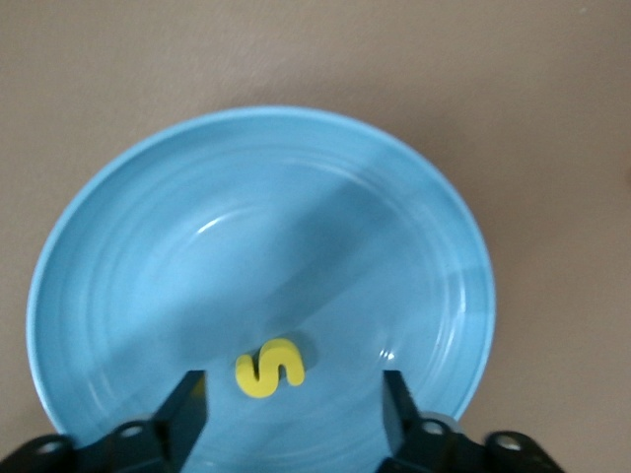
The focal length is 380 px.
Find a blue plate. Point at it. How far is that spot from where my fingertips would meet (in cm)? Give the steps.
Where the fingertips would meet: pixel (294, 385), depth ≈ 16.4 cm
Blue plate: pixel (248, 227), depth ≈ 16.8 cm
Forward = object depth - fingertip depth = 16.8 - 16.4 = 0.4 cm
Right of the fingertips ≈ -2.0 cm
Down from the fingertips ≈ -6.8 cm
Distance = √(forward² + right² + down²) = √(0.4² + (-2.0)² + (-6.8)²) = 7.1 cm
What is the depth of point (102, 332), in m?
0.17
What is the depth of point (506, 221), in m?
0.19
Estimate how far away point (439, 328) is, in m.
0.19
